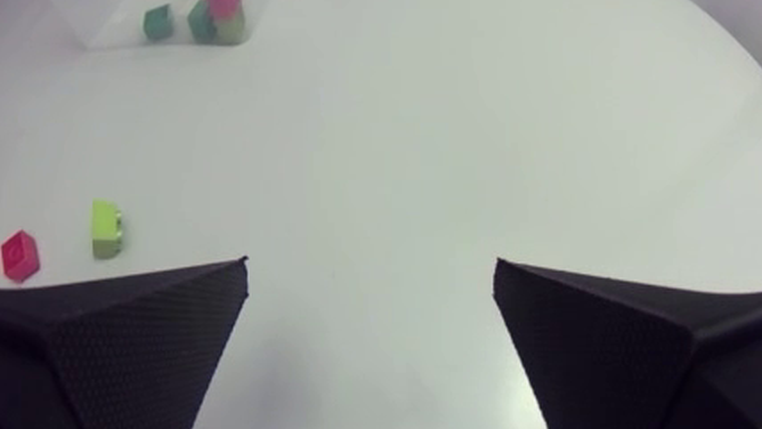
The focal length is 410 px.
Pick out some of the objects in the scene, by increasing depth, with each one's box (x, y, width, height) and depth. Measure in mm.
1. yellow-green block: [91, 199, 32, 59], 245 mm
2. teal green block: [144, 4, 30, 37], 355 mm
3. teal green block: [187, 0, 30, 45], 361 mm
4. teal green block: [214, 7, 32, 38], 362 mm

